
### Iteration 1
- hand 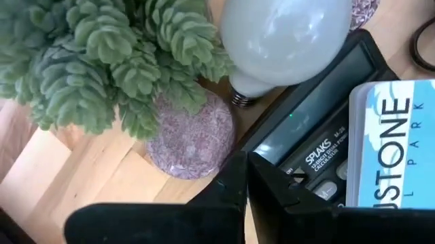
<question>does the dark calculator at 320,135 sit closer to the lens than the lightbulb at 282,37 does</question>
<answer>No.</answer>

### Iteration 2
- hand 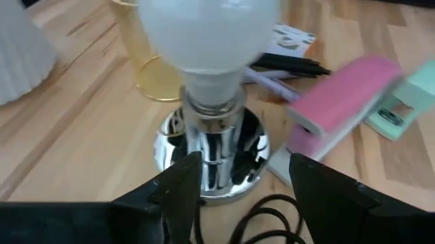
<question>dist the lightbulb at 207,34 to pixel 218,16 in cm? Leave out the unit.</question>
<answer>0.7</answer>
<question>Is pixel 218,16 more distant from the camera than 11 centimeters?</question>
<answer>No.</answer>
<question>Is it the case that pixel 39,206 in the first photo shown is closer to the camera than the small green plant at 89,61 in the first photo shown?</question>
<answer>No.</answer>
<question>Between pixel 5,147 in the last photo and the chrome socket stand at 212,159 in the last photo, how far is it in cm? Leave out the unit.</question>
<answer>18.3</answer>
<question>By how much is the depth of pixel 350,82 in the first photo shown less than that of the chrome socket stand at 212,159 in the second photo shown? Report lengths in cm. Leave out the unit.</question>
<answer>3.3</answer>
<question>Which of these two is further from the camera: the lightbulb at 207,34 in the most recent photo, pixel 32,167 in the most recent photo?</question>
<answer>pixel 32,167 in the most recent photo</answer>
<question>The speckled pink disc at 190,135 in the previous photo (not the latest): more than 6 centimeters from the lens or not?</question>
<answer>Yes.</answer>
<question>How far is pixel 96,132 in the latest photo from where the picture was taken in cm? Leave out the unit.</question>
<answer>20.3</answer>
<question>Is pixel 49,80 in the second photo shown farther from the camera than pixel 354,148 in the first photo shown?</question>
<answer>Yes.</answer>
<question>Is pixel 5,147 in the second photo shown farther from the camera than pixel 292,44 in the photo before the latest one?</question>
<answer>Yes.</answer>
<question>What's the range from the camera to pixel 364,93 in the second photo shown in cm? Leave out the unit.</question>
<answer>15.2</answer>
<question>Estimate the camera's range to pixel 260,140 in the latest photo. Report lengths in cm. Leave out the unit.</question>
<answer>18.6</answer>
